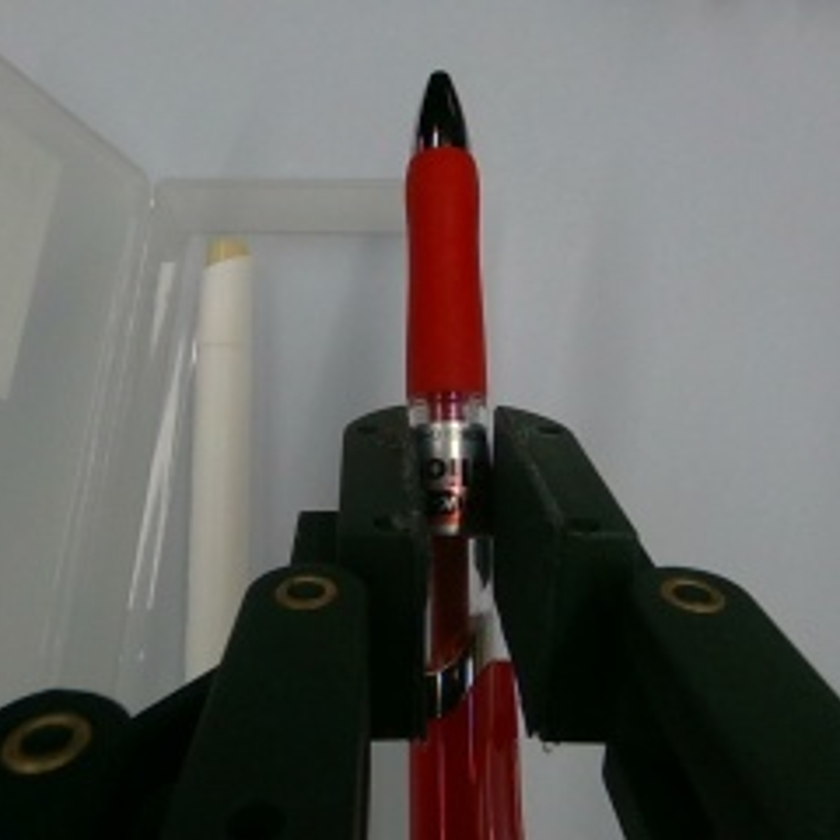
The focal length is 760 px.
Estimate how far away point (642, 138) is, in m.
0.198
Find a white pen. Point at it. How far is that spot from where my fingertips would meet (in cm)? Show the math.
Where the fingertips would meet: at (450, 470), depth ≈ 11.4 cm
White pen: at (222, 460), depth ≈ 16.4 cm
Forward = object depth − fingertip depth = 16.4 − 11.4 = 5.0 cm
Right of the fingertips ≈ -4.5 cm
Down from the fingertips ≈ 0.1 cm
Distance = √(forward² + right² + down²) = √(5.0² + (-4.5)² + 0.1²) = 6.7 cm
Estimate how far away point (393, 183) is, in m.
0.199
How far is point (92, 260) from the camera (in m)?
0.174
